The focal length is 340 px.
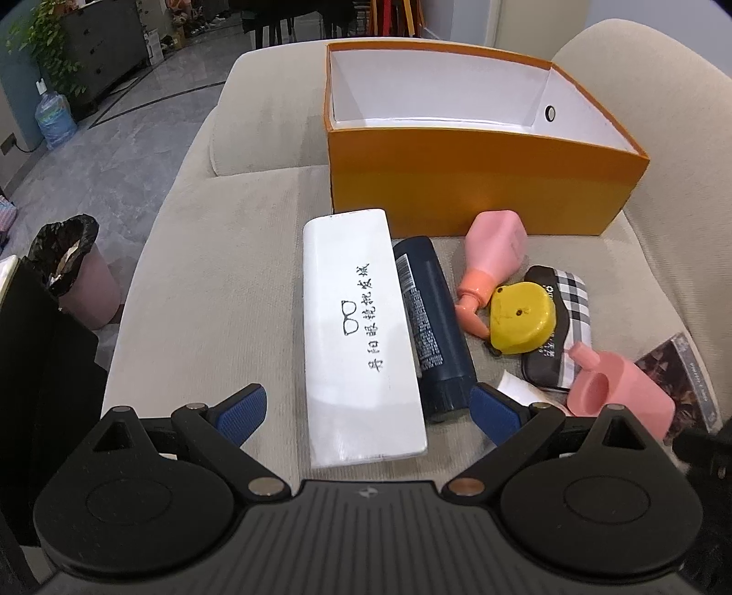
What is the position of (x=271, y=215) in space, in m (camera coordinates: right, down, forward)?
(-0.099, -0.093, 0.328)

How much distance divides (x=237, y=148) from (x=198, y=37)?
4.171 meters

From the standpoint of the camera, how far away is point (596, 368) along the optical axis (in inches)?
7.41

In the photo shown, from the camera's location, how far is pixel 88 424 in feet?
1.678

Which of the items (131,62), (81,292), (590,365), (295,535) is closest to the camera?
(295,535)

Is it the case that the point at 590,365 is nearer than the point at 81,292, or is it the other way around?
the point at 590,365

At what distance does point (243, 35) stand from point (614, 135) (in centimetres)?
352.1

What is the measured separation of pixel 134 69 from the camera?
2.057 meters

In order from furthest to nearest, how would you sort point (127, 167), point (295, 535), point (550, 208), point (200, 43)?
point (200, 43)
point (127, 167)
point (550, 208)
point (295, 535)

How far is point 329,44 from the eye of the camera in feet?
0.965

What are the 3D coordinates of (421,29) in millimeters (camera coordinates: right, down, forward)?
(340, -1860, 1705)

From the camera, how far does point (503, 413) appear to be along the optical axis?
0.107m

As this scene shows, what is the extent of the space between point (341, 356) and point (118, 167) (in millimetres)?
1586

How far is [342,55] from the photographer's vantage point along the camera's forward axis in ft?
1.009

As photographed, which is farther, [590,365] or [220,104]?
[220,104]

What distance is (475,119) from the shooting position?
38.8 cm

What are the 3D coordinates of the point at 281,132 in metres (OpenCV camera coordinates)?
(-0.116, -0.230, 0.397)

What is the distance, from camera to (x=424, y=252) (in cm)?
24.4

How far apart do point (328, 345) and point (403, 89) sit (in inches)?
13.44

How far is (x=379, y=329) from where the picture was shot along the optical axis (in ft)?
0.561

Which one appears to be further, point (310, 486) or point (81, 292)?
point (81, 292)

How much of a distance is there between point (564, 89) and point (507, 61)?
3.12 inches

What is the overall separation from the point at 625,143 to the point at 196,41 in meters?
4.244
